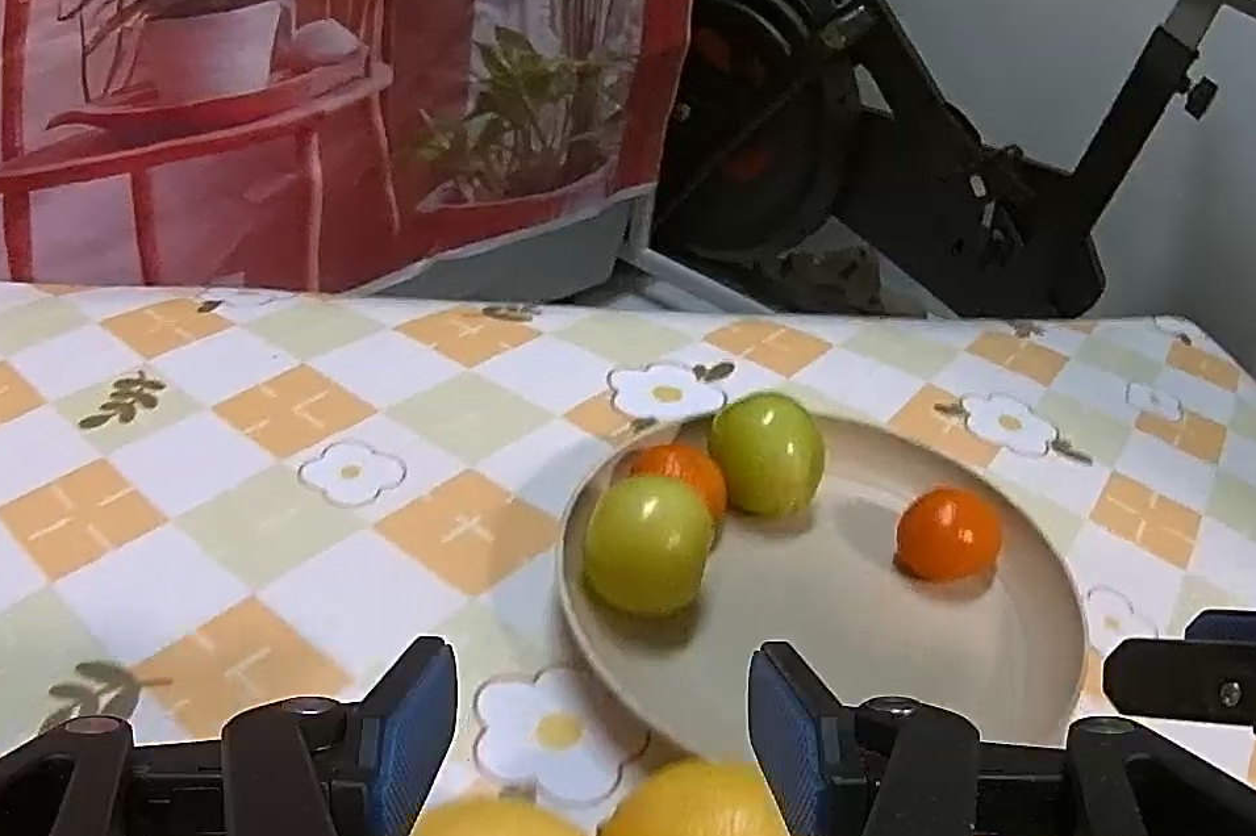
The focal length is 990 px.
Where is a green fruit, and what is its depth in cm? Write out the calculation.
Pixel: (766, 439)
Opposite edges: (746, 397), (794, 513)
Size in pixels = sqrt((794 - 746)**2 + (513 - 397)**2) = 126 px
Real size ~ 5.0 cm
Depth = focal length * real size / size in pixels = 990 * 5.0 / 126 = 39.3 cm
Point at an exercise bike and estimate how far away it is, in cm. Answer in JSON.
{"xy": [773, 137], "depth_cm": 137.2}
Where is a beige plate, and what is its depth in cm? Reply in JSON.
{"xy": [993, 647], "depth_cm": 34.8}
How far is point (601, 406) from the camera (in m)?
0.456
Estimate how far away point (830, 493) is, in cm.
40.9
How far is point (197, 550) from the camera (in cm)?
34.9
